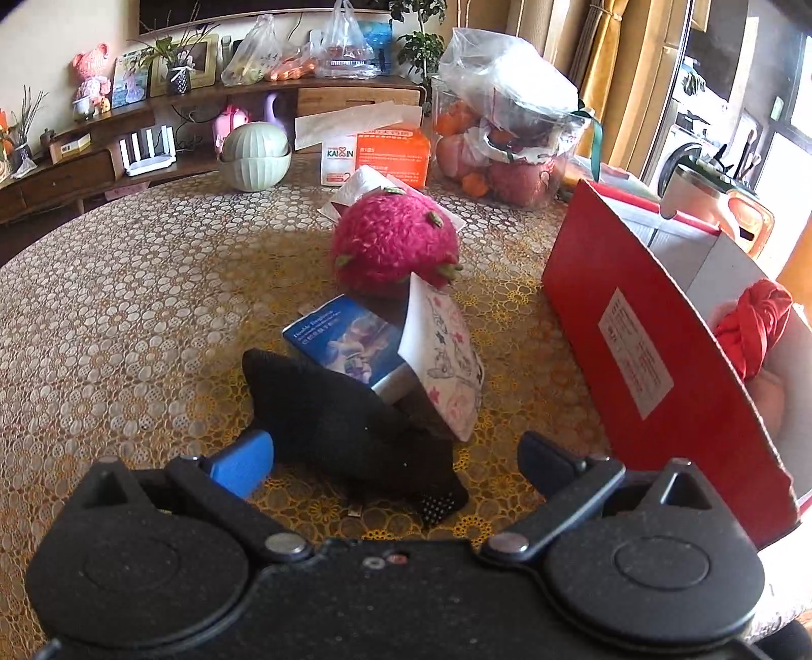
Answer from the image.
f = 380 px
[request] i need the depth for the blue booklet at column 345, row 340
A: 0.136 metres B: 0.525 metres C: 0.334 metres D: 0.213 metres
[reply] D: 0.213 metres
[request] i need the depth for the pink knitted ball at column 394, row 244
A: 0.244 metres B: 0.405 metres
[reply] A: 0.244 metres
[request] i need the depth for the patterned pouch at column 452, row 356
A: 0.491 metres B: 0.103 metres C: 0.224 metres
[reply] C: 0.224 metres
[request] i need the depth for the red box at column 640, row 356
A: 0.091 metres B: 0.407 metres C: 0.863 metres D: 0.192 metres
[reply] D: 0.192 metres
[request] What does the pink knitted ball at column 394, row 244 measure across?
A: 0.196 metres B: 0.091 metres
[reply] B: 0.091 metres
